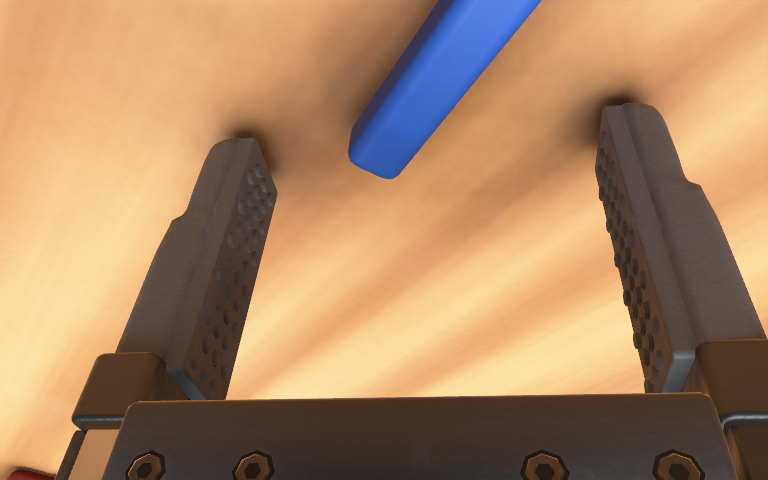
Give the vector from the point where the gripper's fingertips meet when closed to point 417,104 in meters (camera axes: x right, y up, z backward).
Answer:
(-0.003, 0.006, 0.018)

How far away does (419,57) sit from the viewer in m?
0.105

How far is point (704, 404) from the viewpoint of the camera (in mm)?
65

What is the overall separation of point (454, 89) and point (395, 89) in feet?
0.035

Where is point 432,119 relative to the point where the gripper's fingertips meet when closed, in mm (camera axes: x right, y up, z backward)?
(0, 4, 15)

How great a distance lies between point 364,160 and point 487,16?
0.037 meters

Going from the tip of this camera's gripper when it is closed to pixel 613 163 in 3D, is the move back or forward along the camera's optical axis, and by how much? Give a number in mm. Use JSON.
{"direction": "back", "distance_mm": 20}

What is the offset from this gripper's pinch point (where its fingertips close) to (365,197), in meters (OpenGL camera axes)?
(-0.013, -0.008, -0.018)

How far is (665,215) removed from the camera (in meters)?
0.095

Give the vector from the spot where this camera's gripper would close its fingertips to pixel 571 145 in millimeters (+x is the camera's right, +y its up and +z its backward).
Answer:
(31, 2, -2)

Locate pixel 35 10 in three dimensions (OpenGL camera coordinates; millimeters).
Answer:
(-65, 43, -115)

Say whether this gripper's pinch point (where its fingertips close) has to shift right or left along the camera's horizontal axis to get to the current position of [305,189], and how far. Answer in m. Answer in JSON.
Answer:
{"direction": "left", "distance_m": 0.027}

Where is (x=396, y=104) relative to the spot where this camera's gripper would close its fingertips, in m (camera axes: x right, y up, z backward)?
(-0.007, 0.006, 0.017)

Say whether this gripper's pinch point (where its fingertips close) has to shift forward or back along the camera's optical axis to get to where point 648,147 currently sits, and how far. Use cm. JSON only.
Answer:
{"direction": "back", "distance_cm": 2.3}

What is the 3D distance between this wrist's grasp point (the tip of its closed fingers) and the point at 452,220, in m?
0.027

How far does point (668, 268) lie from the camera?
0.090 metres

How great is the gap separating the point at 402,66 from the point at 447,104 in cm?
1.1

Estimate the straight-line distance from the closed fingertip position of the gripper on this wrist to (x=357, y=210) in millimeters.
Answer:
28

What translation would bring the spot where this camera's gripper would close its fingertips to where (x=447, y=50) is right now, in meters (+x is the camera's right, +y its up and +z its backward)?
(0.002, 0.013, 0.026)

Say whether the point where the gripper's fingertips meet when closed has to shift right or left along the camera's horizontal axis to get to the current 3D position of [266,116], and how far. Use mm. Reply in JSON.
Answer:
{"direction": "left", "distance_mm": 34}
